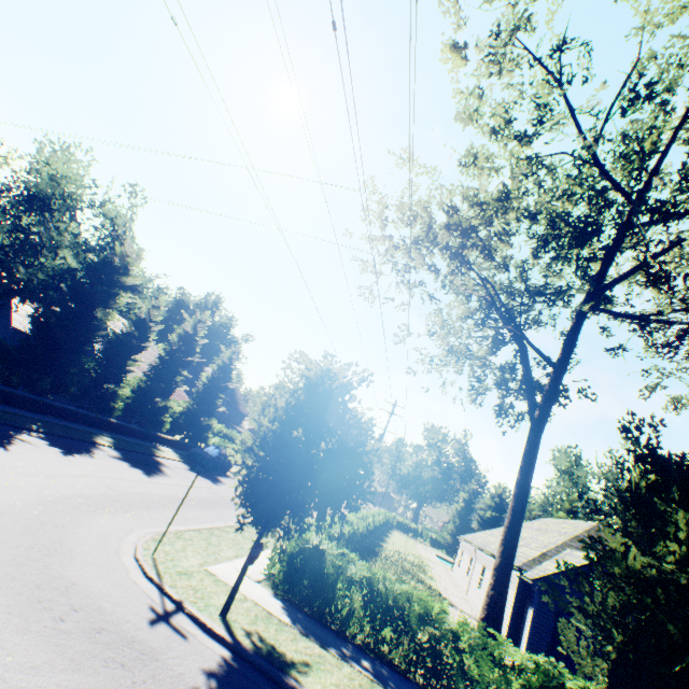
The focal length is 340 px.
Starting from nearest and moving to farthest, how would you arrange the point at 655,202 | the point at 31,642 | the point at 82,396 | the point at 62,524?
the point at 31,642 → the point at 62,524 → the point at 655,202 → the point at 82,396

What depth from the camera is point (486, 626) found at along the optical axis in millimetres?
11094

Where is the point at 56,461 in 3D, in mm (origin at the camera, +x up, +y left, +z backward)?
(-4164, 10266, -12281)

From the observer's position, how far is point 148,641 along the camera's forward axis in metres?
5.79

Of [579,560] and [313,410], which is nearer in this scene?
[313,410]

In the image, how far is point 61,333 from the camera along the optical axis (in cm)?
1897

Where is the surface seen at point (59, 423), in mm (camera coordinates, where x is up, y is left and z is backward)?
(-4081, 14684, -17766)

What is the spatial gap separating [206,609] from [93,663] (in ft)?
9.06

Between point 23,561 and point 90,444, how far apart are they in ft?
42.5

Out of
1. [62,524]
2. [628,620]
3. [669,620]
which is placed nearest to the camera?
[669,620]

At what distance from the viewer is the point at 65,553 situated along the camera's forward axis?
7.05 metres

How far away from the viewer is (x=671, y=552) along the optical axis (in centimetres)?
619

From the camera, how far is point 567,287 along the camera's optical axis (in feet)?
51.7

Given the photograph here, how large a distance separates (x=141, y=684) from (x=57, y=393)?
1865 centimetres

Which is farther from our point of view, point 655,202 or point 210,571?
point 655,202

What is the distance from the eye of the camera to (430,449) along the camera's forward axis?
75688mm

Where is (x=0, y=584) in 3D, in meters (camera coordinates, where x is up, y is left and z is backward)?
(-3.79, 5.44, -5.45)

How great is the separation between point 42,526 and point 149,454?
583 inches

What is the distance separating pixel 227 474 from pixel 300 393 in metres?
24.2

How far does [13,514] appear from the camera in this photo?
760cm

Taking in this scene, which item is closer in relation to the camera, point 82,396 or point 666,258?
point 666,258

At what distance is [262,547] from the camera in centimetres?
800

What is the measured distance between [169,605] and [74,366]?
1661 cm
